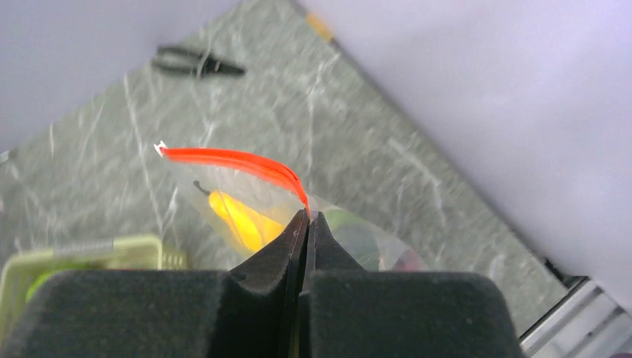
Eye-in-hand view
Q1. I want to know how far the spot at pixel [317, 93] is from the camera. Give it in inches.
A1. Its depth is about 21.2 in.

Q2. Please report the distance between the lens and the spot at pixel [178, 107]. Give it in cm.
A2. Somewhere near 55.2 cm.

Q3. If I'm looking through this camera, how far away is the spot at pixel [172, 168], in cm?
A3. Estimated at 51.7 cm.

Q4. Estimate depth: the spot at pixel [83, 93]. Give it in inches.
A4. 22.1 in, roughly.

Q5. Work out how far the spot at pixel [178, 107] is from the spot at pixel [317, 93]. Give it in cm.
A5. It's about 23.9 cm.

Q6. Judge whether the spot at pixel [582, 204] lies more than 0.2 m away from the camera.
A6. Yes.

